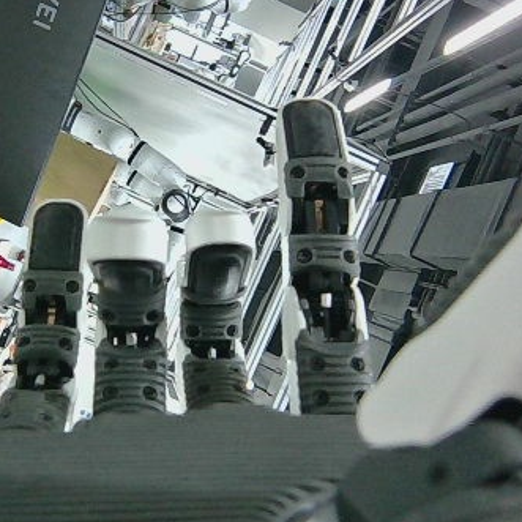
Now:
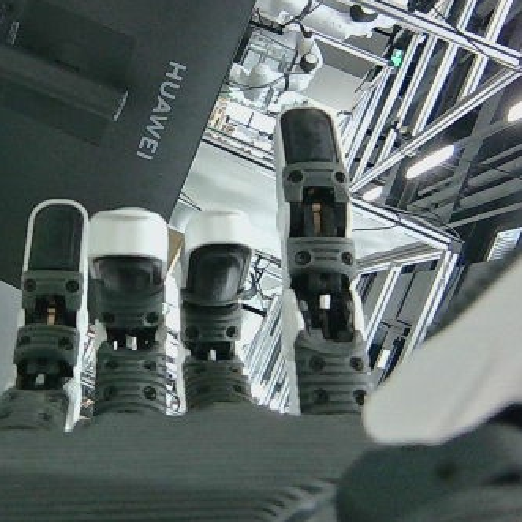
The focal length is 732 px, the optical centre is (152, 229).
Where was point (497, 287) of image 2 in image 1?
on the gripper
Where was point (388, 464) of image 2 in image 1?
on the gripper
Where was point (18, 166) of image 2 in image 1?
out of view
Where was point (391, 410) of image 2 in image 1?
on the gripper
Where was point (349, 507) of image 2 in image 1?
on the gripper
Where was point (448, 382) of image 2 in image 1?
on the gripper
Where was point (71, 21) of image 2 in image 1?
out of view
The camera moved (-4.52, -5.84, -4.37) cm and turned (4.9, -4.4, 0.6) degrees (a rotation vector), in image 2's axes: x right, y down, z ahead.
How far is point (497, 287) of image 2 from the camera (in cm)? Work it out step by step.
Same point in image 1: it moves with the camera, so can't triangulate
Depth by eye ≈ 8.2 cm
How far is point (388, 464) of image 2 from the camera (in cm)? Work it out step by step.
Same point in image 1: it moves with the camera, so can't triangulate
Depth by eye ≈ 7.7 cm
